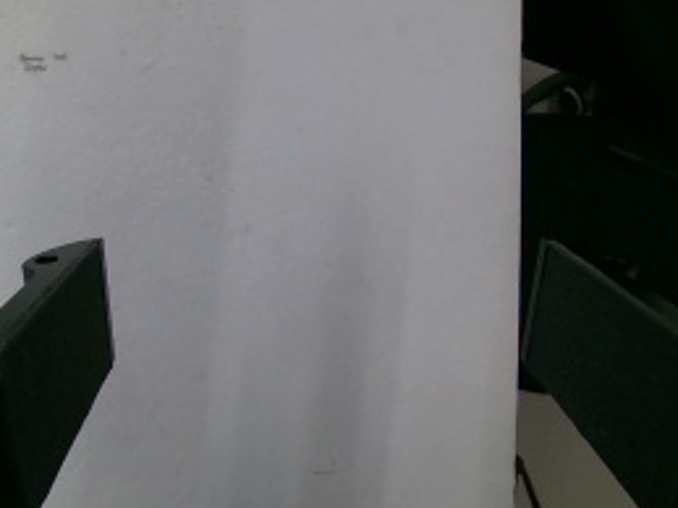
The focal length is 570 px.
The z-distance from the camera to point <663, 40> is 32 centimeters.
The depth of point <396, 163> is 19 centimeters.
The distance from the camera to point <375, 257> comes out to 19 centimeters.
